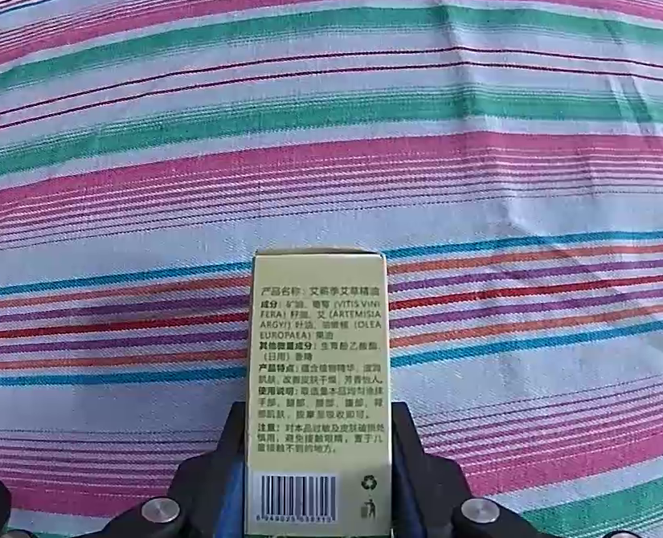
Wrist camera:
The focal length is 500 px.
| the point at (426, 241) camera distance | 14.0 centimetres |
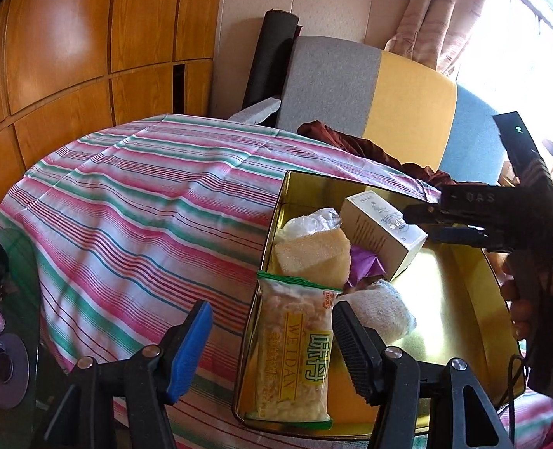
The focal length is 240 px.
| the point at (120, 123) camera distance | 68.4 centimetres |
